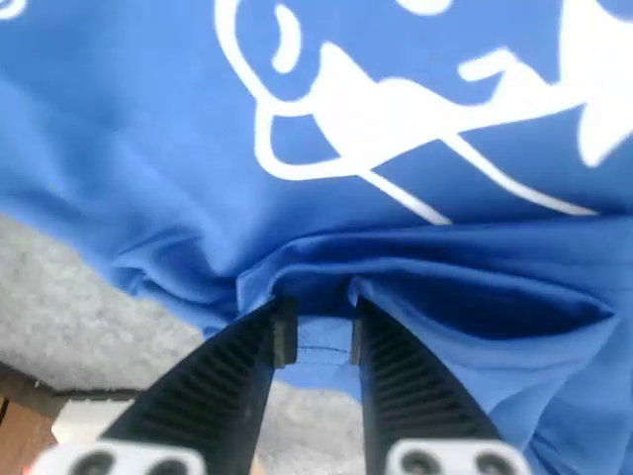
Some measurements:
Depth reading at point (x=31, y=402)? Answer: 10.4 in
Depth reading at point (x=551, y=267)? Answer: 4.2 in
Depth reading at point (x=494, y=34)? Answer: 3.1 in
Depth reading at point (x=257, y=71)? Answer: 3.8 in
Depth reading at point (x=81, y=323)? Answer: 7.7 in
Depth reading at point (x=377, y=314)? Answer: 4.7 in
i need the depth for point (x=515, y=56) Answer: 3.2 in
